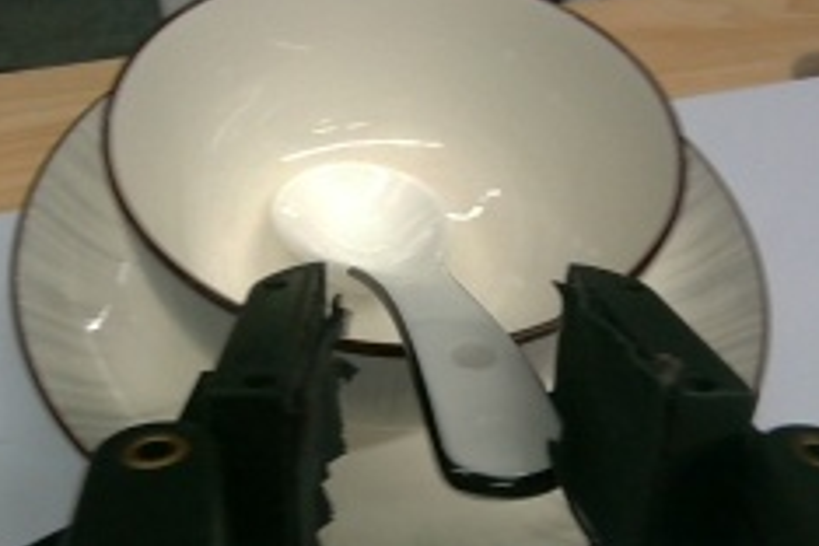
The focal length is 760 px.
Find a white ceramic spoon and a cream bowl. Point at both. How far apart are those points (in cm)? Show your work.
White ceramic spoon: pixel (355, 215), depth ≈ 18.8 cm
Cream bowl: pixel (407, 68), depth ≈ 19.1 cm
Difference across the image ≈ 4.0 cm
Depth difference = 19.1 − 18.8 = 0.3 cm
Total distance = √(difference across the image² + depth difference²) = √(4.0² + 0.3²) = 4.0 cm
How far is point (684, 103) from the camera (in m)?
0.275
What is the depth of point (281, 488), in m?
0.077
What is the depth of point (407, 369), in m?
0.101
